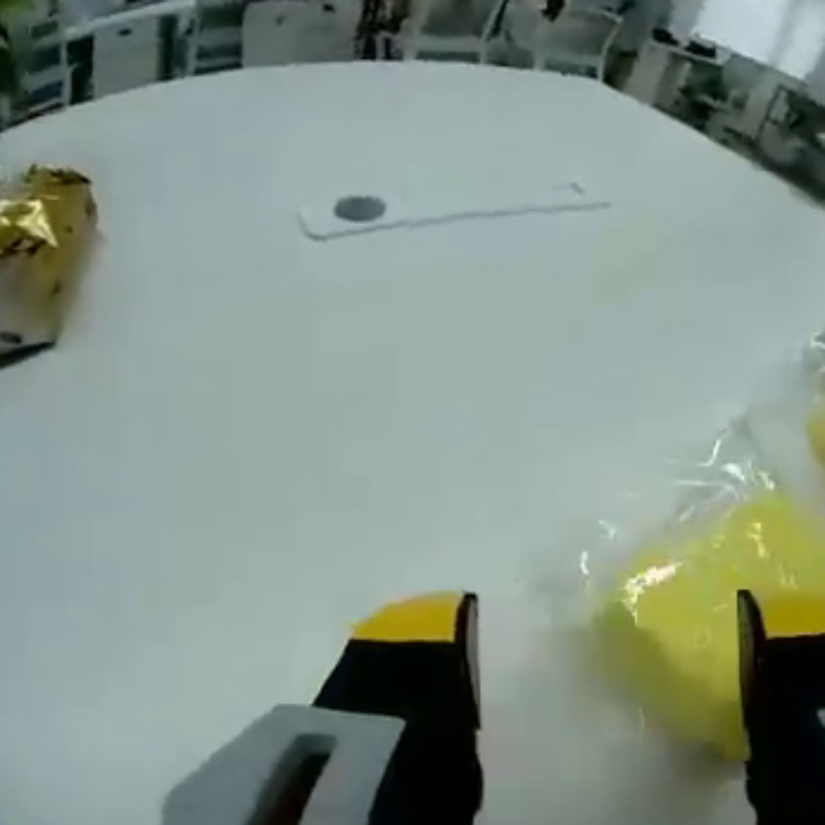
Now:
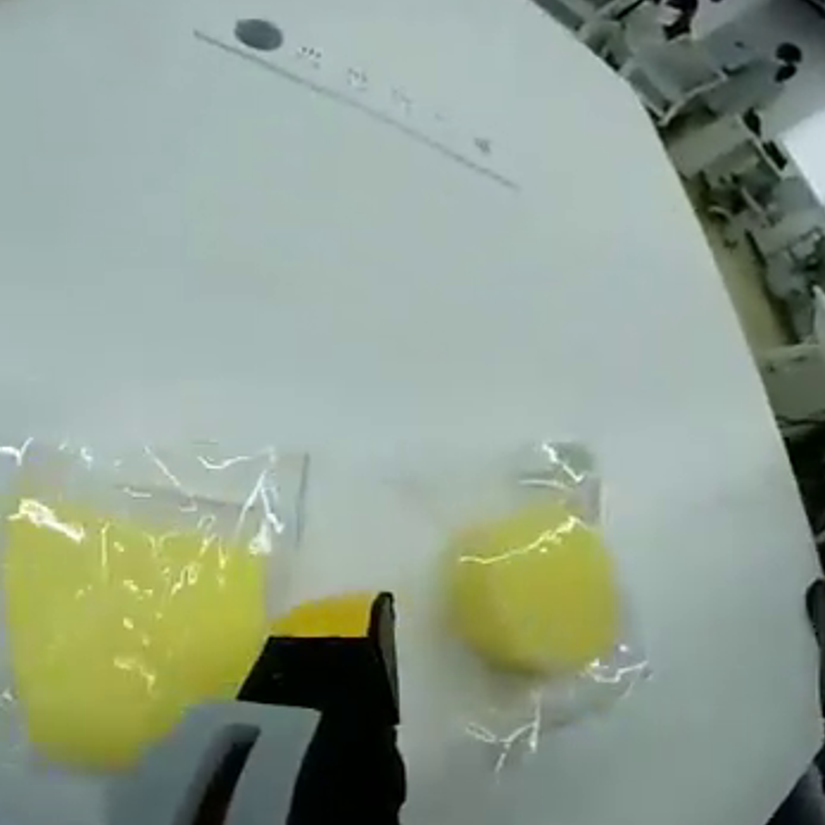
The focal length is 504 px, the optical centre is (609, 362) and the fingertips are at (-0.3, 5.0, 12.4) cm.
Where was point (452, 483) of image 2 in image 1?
[777, 404]
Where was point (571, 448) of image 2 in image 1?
out of view
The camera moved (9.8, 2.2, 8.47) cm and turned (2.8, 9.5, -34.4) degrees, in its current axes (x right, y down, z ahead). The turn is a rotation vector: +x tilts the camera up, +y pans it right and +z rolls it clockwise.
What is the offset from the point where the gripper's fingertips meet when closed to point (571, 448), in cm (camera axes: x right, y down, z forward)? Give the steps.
Same point in image 1: out of view, so can't triangulate
Depth by eye ~ 31.4 cm
Right of the camera = (x - centre x) * depth / focal length = (571 - 609) * 31.4 / 504 = -2.4 cm
Down from the camera = (y - centre y) * depth / focal length = (448 - 362) * 31.4 / 504 = 5.4 cm
From the fingertips = (right, down, depth) - fingertips = (-2.4, 5.4, 31.4) - (-0.3, 5.0, 12.4) = (-2.1, 0.4, 19.0) cm
Between the fingers? no
